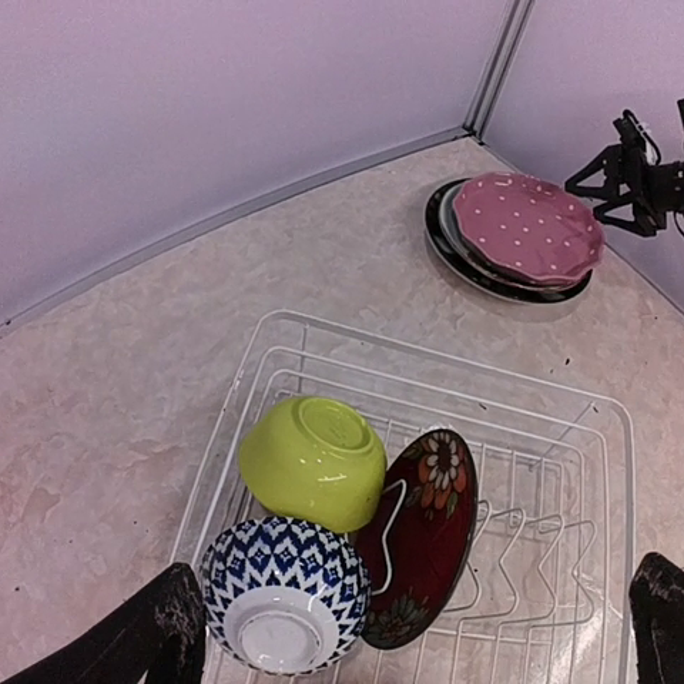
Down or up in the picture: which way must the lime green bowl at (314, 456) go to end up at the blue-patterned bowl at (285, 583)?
down
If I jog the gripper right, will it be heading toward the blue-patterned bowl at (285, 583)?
No.
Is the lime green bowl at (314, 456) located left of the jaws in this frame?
Yes.
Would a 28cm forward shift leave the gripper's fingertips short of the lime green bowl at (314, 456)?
No.
